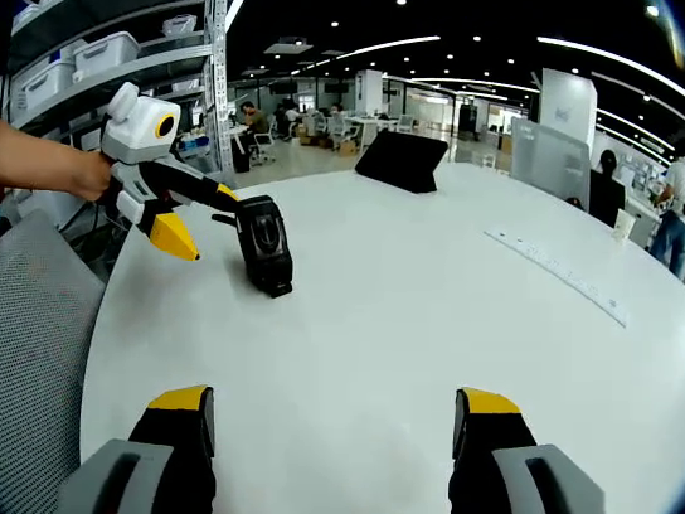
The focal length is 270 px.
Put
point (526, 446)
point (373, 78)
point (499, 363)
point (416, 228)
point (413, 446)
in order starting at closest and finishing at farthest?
point (526, 446) → point (413, 446) → point (499, 363) → point (416, 228) → point (373, 78)

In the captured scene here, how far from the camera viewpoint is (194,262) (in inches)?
12.55

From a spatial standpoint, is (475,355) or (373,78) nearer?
(475,355)

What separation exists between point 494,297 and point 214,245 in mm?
369

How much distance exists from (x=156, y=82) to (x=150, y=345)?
1590 mm

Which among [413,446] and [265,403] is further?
[265,403]

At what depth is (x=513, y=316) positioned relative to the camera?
0.737 ft

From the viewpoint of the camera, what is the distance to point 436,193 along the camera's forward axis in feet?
1.802

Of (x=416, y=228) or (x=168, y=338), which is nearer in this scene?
(x=168, y=338)

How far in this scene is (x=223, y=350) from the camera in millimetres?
194

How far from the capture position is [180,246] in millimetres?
172

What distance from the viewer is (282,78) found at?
4981 mm

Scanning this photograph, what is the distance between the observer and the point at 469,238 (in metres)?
0.361

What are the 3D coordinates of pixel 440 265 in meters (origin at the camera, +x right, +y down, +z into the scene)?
(0.116, 0.010, 0.302)

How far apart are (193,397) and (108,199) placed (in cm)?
21.0

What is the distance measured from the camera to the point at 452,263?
0.998 ft

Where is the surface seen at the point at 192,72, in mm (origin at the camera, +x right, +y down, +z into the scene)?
(-812, -1020, 1028)

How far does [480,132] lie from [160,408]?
20.726ft

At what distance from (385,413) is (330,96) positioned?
20.808 ft

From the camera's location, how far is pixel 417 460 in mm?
123

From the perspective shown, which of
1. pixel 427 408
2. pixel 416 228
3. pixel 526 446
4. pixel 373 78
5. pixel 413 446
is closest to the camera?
pixel 526 446

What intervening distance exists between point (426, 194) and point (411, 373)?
1.433 feet

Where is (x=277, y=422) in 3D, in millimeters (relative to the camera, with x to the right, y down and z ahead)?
(-41, 107, 145)
